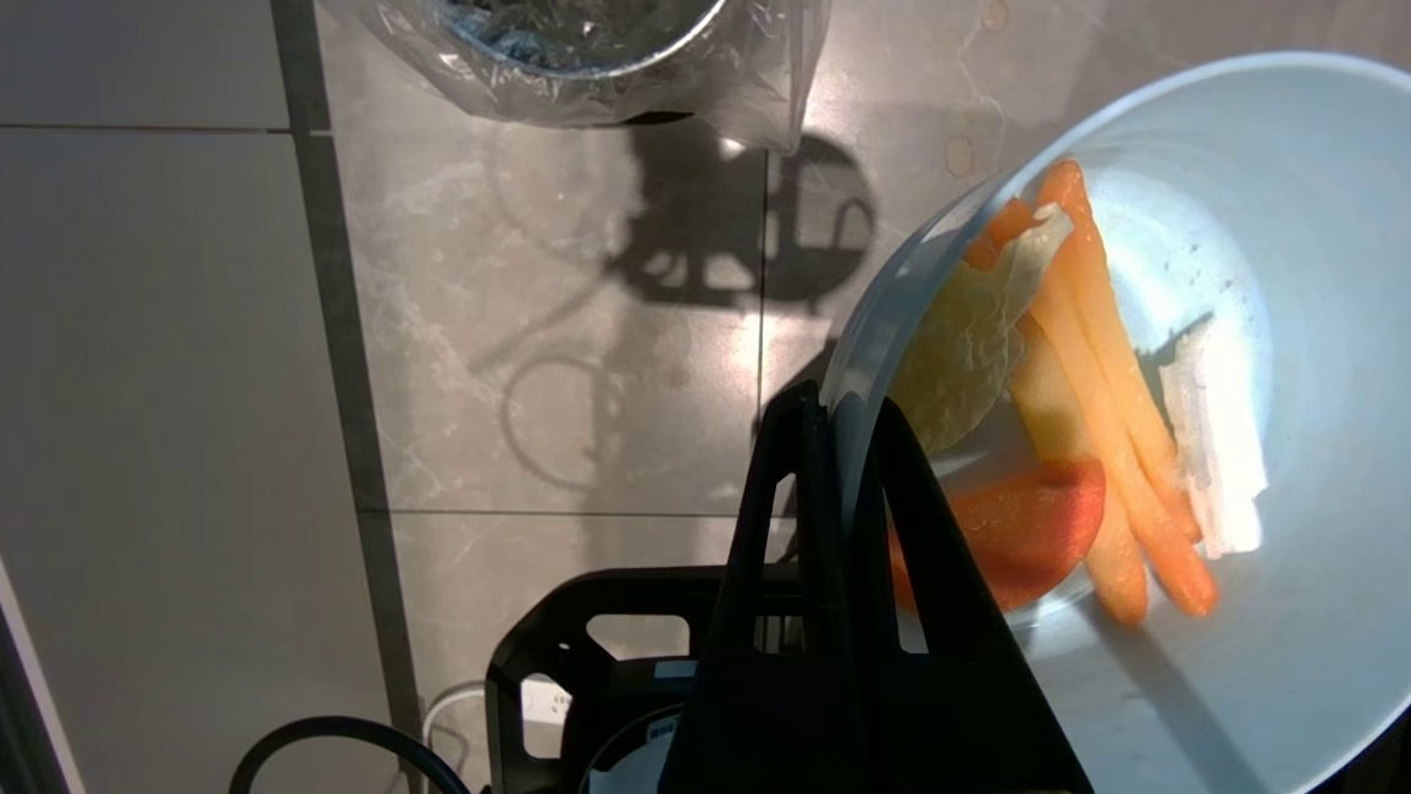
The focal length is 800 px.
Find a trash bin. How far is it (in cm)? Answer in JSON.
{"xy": [591, 50], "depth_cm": 42.2}
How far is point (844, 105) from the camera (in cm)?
67.2
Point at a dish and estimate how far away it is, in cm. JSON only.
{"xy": [1312, 489], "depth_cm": 19.9}
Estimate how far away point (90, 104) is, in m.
0.397
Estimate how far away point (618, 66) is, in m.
0.403
